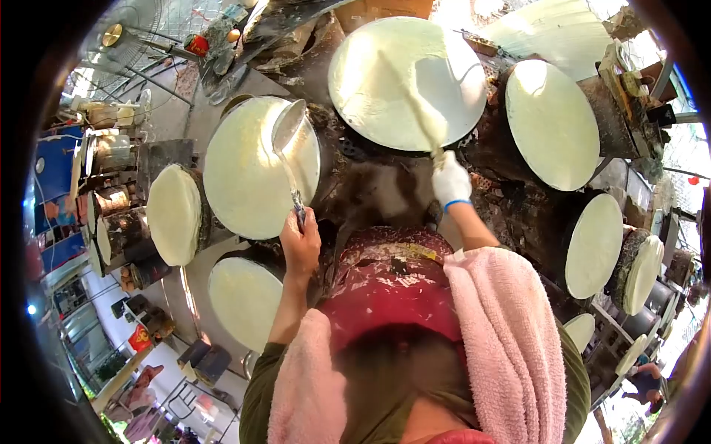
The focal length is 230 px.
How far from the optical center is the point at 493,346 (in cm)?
17.0

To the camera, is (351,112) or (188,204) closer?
(351,112)

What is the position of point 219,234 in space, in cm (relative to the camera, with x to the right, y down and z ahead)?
(-62.8, -0.8, 79.1)

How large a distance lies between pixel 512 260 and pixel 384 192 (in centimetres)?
107.5

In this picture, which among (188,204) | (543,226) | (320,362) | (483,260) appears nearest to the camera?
(320,362)

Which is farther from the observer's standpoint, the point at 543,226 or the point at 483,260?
the point at 543,226

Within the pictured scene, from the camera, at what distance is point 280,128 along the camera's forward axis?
0.34m

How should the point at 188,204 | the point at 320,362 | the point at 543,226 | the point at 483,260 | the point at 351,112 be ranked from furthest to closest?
the point at 543,226 → the point at 188,204 → the point at 351,112 → the point at 483,260 → the point at 320,362

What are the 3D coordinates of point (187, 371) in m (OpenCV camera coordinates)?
(-1.947, 1.436, 1.489)

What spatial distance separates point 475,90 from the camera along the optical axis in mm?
431

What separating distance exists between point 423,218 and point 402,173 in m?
0.30

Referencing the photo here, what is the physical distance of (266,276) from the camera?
1.974 ft

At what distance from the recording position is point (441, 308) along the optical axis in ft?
0.84

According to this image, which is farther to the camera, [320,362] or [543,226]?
[543,226]

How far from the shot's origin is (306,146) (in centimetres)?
49.8

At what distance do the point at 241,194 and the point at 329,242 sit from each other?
0.57 meters

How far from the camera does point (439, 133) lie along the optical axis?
0.46m

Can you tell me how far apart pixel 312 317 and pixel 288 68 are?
747mm

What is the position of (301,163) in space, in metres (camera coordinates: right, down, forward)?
(-0.167, -0.174, 0.507)

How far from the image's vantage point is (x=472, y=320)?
0.670ft

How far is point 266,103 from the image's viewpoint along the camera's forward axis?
1.537ft

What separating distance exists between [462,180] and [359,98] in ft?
0.98

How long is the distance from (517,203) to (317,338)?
1.03m
